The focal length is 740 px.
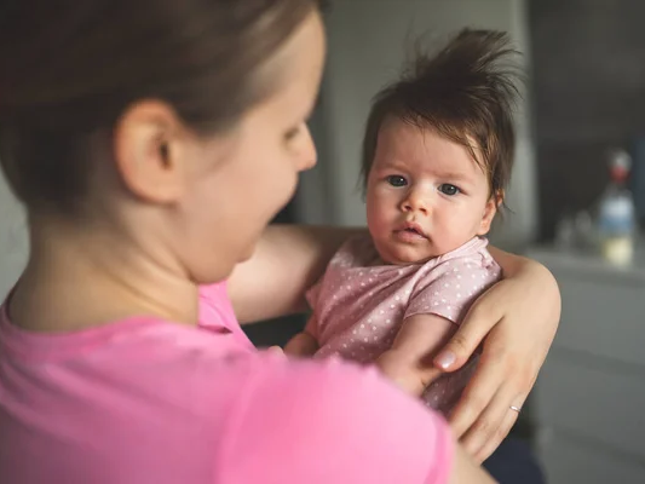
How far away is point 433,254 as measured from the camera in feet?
2.87

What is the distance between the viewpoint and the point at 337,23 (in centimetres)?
281

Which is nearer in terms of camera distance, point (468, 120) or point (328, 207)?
point (468, 120)

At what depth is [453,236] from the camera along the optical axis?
0.86 m

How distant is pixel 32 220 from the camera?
1.97 ft

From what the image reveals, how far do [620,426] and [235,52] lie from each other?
6.67ft

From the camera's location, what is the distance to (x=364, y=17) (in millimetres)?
2811

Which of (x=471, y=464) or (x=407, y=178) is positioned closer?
(x=471, y=464)

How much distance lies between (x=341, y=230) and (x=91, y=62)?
59 centimetres

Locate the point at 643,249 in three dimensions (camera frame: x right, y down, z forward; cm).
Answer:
(96, 2, 222)

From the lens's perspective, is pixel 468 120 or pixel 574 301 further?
pixel 574 301

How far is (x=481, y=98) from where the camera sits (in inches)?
32.8

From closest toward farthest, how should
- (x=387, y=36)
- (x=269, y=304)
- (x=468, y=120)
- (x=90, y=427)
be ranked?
(x=90, y=427), (x=468, y=120), (x=269, y=304), (x=387, y=36)

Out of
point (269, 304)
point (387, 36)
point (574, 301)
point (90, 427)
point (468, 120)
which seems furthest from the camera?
point (387, 36)

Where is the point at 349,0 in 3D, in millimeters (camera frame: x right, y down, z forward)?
(101, -918, 2821)

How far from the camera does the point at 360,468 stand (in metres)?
0.50

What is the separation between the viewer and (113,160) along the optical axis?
0.54 m

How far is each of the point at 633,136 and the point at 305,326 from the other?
6.07ft

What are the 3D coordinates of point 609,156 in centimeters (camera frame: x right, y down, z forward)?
(97, -29, 252)

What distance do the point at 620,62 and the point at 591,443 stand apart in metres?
1.23

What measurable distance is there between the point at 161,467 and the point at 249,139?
0.24 m

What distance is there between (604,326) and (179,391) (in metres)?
1.93

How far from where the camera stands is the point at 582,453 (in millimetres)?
2316
